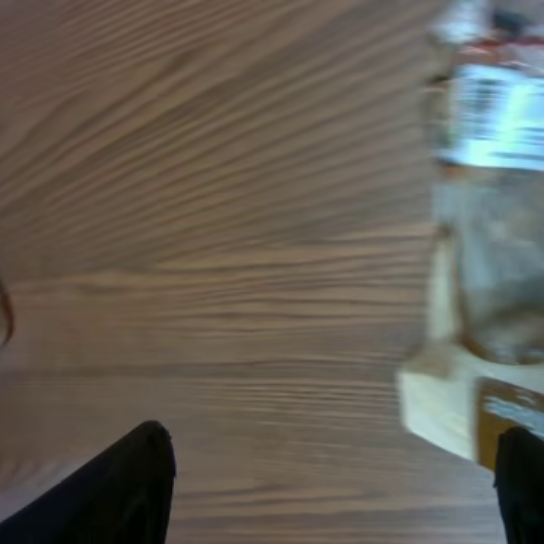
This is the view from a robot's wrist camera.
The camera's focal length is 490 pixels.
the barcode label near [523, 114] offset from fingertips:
right 0.067 m, then up 0.048 m, then forward 0.124 m
